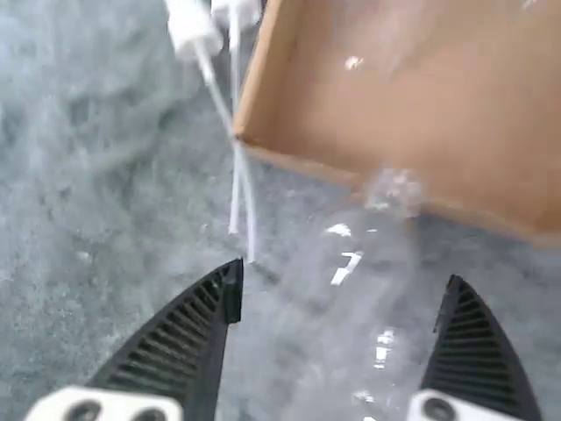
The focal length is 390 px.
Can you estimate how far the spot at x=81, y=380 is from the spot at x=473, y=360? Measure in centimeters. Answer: Best guess: 20.1 centimeters.
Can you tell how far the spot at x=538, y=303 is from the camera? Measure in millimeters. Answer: Close to 192 millimeters.
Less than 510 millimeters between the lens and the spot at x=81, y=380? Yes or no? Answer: yes
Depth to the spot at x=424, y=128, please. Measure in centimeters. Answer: Depth: 20.5 centimeters.
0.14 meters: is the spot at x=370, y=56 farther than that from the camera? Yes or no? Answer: yes
